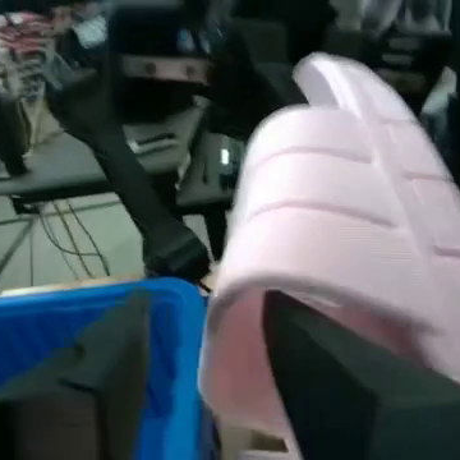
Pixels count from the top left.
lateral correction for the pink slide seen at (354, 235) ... right
